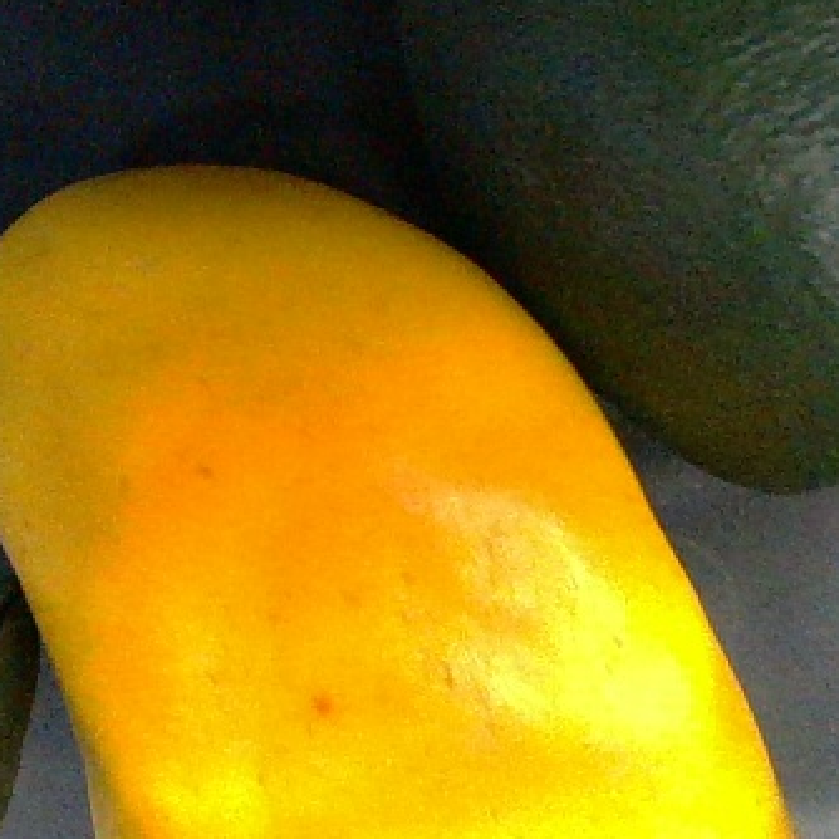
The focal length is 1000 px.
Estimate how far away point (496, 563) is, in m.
0.077
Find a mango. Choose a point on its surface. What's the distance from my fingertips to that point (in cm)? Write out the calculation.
Where the fingertips would meet: pixel (422, 603), depth ~ 10.0 cm
Mango: pixel (370, 697), depth ~ 7.5 cm
Ahead = object depth - fingertip depth = 7.5 - 10.0 = -2.5 cm
Right of the fingertips ~ -0.6 cm
Down from the fingertips ~ 0.1 cm
Total distance = sqrt(ahead**2 + right**2 + down**2) = sqrt((-2.5)**2 + (-0.6)**2 + 0.1**2) = 2.6 cm
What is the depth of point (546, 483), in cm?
8.0
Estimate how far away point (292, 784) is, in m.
0.074
